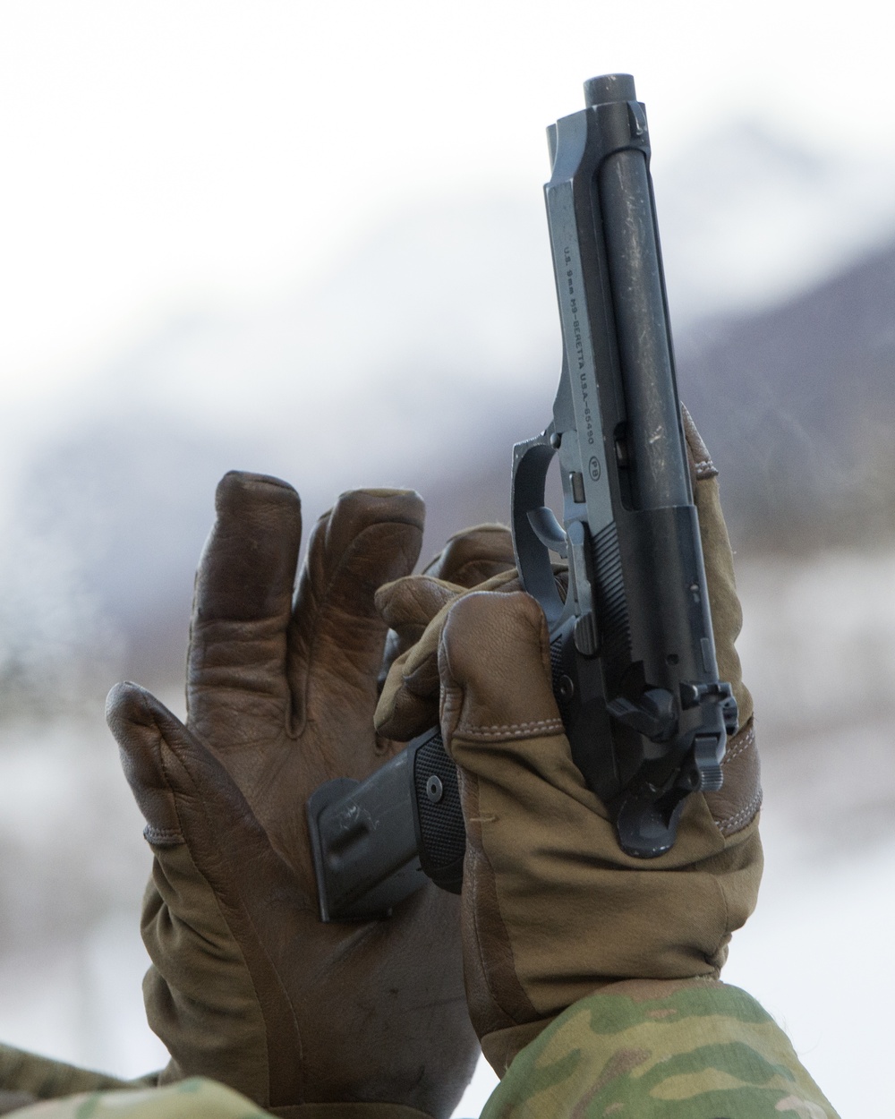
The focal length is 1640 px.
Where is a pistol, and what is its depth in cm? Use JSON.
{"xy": [602, 544], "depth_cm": 45.2}
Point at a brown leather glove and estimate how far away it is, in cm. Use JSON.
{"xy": [559, 824], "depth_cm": 44.3}
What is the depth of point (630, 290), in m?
0.443
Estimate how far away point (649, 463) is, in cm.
44.1
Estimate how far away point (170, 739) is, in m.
0.515
